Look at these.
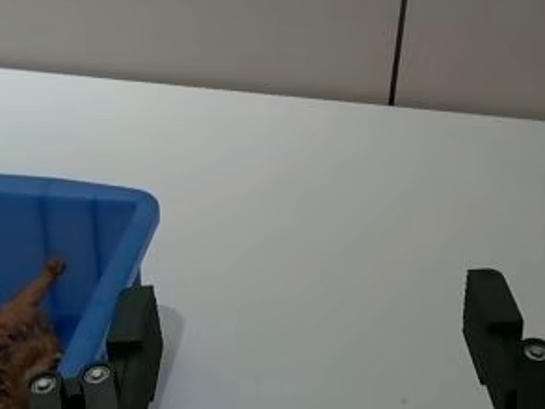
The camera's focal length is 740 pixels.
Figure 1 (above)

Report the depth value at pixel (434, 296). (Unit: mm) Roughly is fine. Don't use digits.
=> Three hundred ninety-two millimetres
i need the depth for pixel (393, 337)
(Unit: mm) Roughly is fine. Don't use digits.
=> Three hundred sixty-eight millimetres
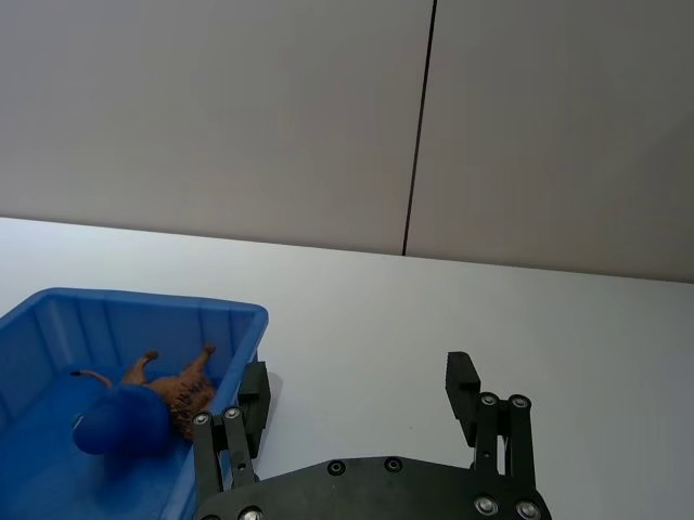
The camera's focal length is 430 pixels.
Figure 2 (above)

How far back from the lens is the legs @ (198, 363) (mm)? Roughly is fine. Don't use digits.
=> Three hundred twenty millimetres
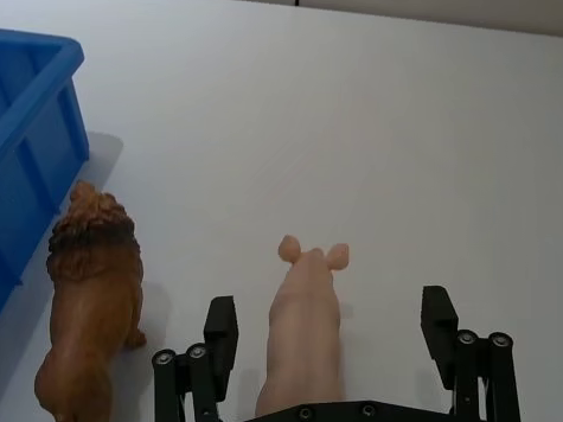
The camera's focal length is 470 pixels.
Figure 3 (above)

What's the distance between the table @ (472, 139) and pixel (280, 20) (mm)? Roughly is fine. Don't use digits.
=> Two hundred thirty-one millimetres
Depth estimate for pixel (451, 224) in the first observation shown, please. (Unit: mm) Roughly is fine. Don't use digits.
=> Four hundred forty-three millimetres
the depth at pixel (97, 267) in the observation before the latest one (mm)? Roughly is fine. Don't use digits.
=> Five hundred two millimetres
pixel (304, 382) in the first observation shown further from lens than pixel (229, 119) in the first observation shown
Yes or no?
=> No
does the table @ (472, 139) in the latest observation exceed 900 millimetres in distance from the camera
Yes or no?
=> No
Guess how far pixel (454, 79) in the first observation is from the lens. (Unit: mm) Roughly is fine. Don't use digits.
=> Five hundred forty-nine millimetres
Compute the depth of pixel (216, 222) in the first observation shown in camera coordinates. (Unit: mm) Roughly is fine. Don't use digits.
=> Four hundred thirty-seven millimetres
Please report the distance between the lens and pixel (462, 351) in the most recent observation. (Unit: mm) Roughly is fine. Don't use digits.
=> One hundred forty-seven millimetres
